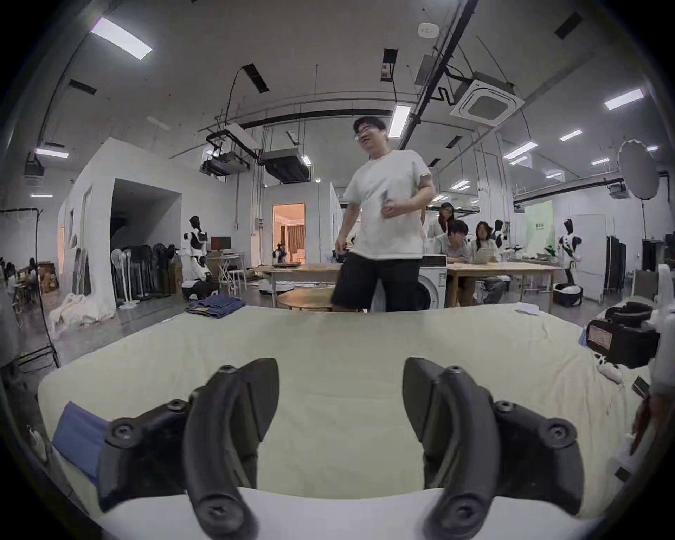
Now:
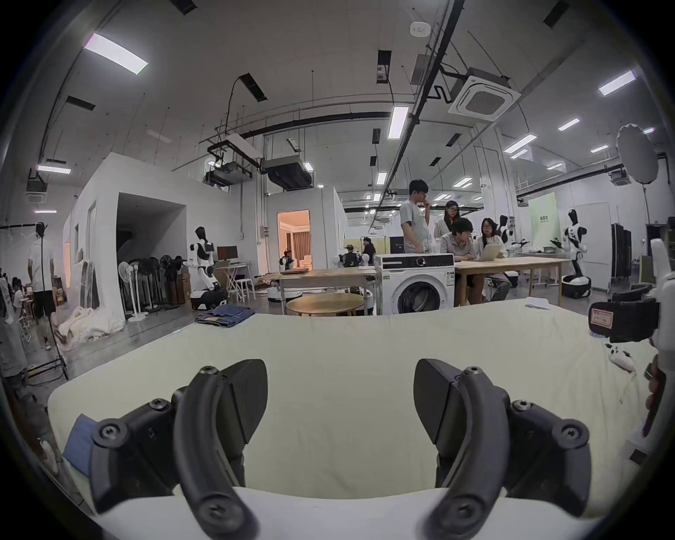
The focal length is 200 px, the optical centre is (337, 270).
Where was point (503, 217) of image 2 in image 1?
[498, 222]
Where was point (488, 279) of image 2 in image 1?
[480, 282]
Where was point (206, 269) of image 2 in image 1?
[198, 259]
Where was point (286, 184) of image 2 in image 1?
[283, 177]
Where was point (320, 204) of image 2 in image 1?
[316, 198]
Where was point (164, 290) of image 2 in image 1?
[155, 279]
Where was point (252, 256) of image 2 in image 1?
[246, 247]
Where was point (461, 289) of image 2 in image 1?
[452, 291]
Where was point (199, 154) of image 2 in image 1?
[198, 142]
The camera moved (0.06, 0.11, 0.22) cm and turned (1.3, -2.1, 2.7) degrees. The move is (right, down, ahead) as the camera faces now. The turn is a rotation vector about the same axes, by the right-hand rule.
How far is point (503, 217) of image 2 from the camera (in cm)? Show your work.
Match in image 1: (498, 222)
Lens distortion: too large to triangulate
Estimated depth ≈ 325.7 cm
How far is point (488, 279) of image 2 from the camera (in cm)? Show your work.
Match in image 1: (480, 282)
Lens distortion: too large to triangulate
Estimated depth ≈ 229.0 cm
